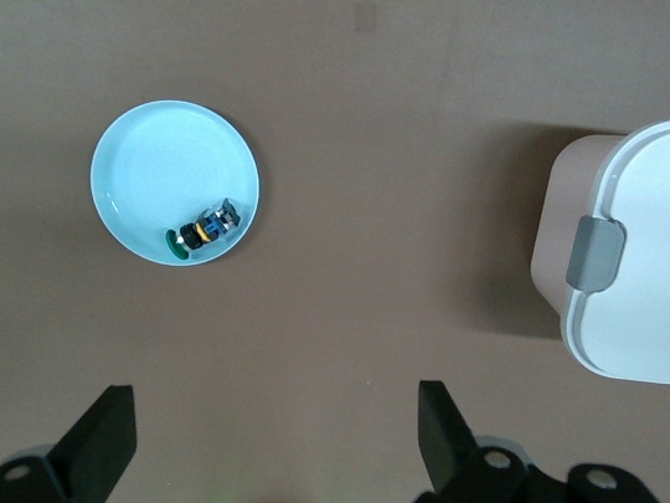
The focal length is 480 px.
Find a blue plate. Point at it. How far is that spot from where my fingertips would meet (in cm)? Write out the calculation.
Where the fingertips would meet: at (280, 392), depth: about 16.4 cm
Blue plate: at (170, 160), depth: about 54.0 cm
Ahead = object depth - fingertip depth = 54.0 - 16.4 = 37.6 cm
Right of the fingertips: about -14.7 cm
Down from the fingertips: about -11.8 cm
Distance = sqrt(ahead^2 + right^2 + down^2) = sqrt(37.6^2 + (-14.7)^2 + (-11.8)^2) = 42.1 cm
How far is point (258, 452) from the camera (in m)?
0.636
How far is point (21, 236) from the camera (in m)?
0.562
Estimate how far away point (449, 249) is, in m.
0.567
